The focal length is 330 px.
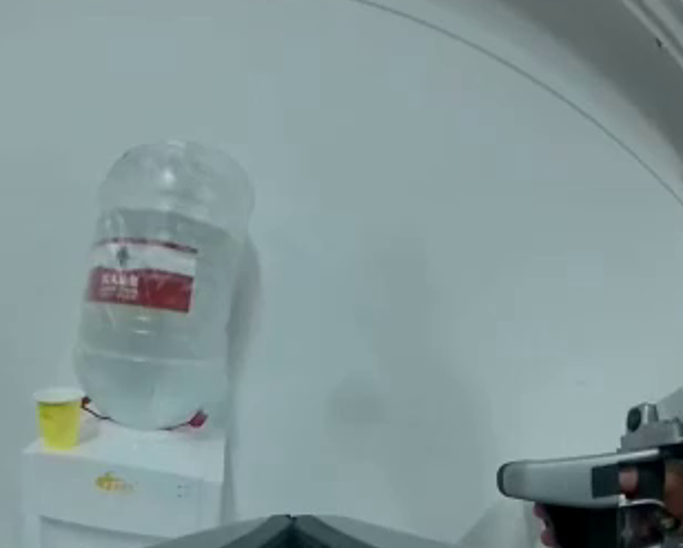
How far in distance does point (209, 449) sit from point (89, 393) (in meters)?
0.214

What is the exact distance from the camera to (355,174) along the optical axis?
866mm

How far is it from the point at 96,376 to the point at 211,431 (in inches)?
8.71

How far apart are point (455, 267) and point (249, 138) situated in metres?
0.615

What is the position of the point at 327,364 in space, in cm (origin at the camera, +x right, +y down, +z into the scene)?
(-3.0, 20.6, 74.4)

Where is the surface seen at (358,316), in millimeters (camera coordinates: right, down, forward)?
(40, 98, 791)

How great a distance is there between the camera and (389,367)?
0.791m

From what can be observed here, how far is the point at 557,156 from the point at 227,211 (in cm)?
119.7

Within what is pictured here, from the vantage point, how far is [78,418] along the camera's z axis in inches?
13.42

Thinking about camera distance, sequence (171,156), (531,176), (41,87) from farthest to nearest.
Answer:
(531,176) > (41,87) > (171,156)

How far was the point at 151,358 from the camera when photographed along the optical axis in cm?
42.6

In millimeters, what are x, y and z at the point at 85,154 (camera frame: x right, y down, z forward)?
(-587, -319, 664)

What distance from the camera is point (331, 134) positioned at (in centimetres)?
86.8

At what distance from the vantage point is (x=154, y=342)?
428mm

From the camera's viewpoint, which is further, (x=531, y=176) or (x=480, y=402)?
(x=531, y=176)

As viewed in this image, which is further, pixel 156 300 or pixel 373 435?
pixel 373 435

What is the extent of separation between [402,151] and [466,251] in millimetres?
318

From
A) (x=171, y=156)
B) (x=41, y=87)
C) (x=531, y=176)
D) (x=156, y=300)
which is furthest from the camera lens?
(x=531, y=176)

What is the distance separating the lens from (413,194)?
0.909m

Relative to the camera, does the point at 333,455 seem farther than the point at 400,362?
No

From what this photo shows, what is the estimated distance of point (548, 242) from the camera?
3.460 ft

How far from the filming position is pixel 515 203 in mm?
1032

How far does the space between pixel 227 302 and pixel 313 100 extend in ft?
2.003
